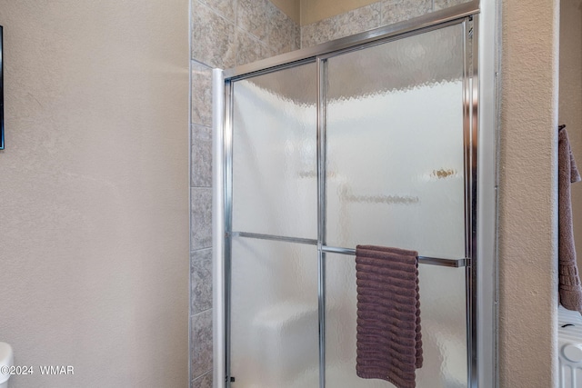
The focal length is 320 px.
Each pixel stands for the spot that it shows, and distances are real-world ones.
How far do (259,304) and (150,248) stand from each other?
55 centimetres

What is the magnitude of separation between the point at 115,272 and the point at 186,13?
111 cm

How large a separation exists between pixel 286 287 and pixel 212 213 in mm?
488

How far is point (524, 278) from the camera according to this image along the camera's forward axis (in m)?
0.93

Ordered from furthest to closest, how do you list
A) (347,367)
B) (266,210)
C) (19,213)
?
(266,210) > (347,367) > (19,213)

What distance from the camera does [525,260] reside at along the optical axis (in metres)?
0.92

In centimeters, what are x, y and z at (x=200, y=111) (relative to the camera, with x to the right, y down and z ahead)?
(-41, -38, 145)

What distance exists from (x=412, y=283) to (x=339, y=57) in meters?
0.86

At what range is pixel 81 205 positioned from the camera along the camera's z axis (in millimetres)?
1044

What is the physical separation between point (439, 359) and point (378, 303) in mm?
254

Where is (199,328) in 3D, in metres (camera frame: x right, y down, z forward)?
(-0.41, 0.61, 1.45)

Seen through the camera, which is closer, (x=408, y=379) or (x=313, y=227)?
(x=408, y=379)

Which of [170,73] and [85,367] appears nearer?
[85,367]

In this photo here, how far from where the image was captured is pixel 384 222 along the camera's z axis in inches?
44.4

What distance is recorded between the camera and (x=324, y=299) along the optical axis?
1.26 metres

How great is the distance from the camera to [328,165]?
124cm

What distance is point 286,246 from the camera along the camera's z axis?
1.39m

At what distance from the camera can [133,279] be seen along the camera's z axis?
119 centimetres

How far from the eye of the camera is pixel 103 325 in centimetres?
110

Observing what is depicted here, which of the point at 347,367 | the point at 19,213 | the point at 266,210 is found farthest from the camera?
the point at 266,210

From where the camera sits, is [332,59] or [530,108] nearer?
[530,108]

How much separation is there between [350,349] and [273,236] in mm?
546

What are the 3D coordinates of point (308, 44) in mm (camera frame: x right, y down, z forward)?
(121, -1017, 2174)
